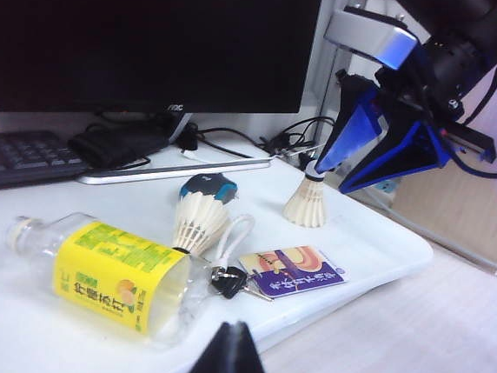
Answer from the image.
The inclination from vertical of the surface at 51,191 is 90°.
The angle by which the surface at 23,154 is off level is 2°.
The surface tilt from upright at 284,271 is 89°.
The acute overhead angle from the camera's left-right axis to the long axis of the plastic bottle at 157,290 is 19°.
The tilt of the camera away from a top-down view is 66°.
